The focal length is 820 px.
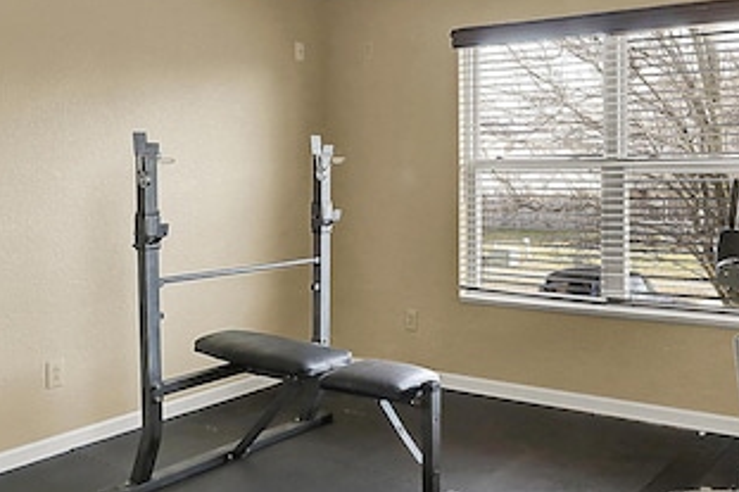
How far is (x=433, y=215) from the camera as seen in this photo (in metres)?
4.72

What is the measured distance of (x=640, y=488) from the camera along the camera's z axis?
10.7 ft

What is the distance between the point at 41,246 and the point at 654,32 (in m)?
3.02

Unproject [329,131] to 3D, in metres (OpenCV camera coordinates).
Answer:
(-0.24, -0.72, 5.12)

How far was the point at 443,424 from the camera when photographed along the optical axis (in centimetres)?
414

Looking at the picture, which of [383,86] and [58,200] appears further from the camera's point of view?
[383,86]

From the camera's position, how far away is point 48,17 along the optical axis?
3696 mm

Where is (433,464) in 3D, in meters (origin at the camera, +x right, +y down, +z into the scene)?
(0.25, 0.80, 3.09)

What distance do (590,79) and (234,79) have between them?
6.35 ft

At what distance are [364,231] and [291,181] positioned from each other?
1.78 feet

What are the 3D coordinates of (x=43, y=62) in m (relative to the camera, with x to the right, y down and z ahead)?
(-1.42, -0.82, 3.70)

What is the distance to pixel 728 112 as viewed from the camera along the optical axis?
3.65m

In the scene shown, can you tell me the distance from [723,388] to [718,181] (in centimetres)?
96

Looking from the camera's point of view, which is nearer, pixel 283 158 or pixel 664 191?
pixel 664 191

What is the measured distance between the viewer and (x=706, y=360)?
377cm

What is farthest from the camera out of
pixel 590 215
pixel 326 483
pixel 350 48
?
pixel 350 48

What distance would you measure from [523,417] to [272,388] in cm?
151

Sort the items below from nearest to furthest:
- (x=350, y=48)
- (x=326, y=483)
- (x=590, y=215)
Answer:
(x=326, y=483) < (x=590, y=215) < (x=350, y=48)

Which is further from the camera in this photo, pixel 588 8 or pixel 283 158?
pixel 283 158

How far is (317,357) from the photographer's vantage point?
3.39 meters

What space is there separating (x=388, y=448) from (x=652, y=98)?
2.10m

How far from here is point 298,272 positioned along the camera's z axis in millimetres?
5050

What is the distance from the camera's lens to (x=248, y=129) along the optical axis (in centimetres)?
464
